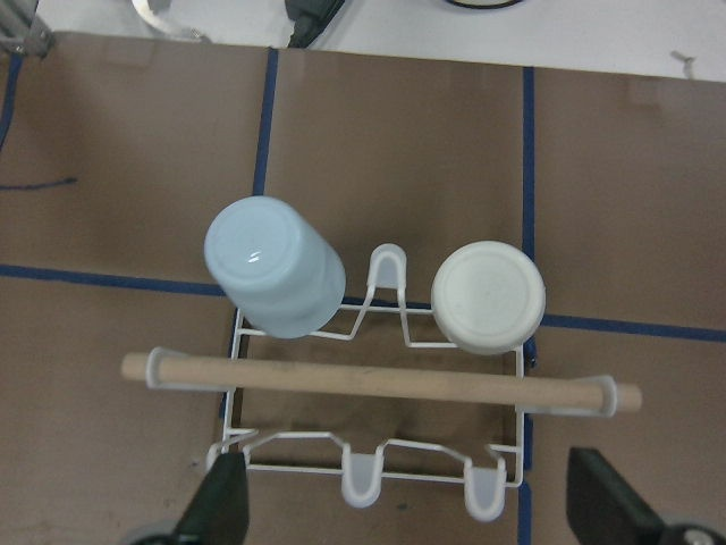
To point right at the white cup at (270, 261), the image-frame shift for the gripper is up.
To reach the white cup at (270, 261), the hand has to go left.
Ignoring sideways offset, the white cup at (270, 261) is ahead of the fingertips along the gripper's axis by 128mm.
